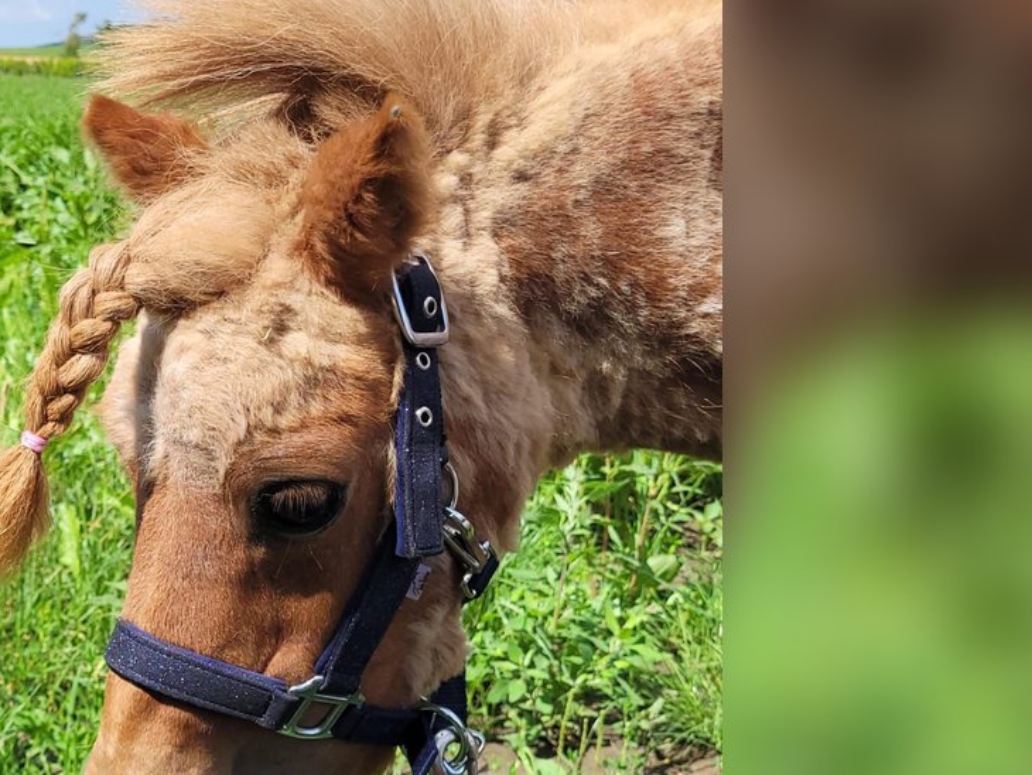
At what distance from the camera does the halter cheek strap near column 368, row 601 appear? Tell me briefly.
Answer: Maybe 89.5cm.
